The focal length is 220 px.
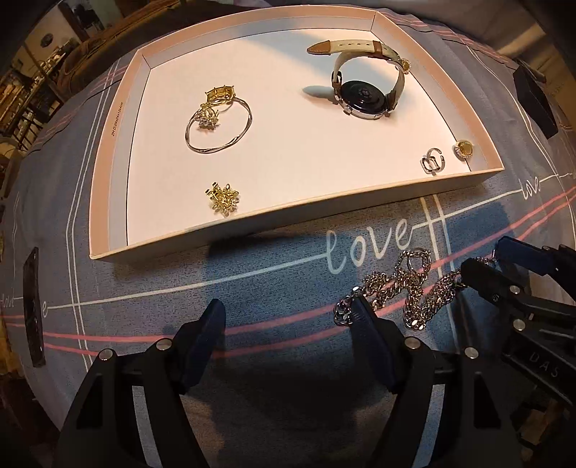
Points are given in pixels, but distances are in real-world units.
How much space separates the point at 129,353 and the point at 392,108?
0.268 metres

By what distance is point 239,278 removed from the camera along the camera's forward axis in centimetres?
12.3

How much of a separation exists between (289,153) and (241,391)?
153mm

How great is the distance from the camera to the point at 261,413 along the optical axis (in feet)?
0.347

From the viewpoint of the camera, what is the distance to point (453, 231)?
130mm

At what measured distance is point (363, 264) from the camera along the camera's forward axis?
0.125m

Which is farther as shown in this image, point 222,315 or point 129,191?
point 129,191

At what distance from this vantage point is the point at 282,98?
0.477ft

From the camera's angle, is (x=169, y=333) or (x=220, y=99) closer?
(x=169, y=333)

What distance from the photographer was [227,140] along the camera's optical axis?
14.0 cm

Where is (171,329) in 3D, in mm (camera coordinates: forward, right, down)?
(119, -74, 56)

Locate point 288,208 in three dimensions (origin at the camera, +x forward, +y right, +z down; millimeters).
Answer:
(96, 0, -15)

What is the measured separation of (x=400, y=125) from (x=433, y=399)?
208 mm

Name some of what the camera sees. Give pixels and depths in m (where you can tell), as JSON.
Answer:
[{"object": "tray", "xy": [287, 220]}, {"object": "gold brooch", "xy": [223, 198], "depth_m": 0.128}, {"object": "watch", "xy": [364, 97], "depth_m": 0.134}, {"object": "silver ring", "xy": [434, 163]}]

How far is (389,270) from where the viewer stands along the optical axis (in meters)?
0.125

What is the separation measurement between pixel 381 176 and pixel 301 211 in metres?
0.068

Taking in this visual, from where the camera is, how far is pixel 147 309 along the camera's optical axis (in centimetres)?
12.1
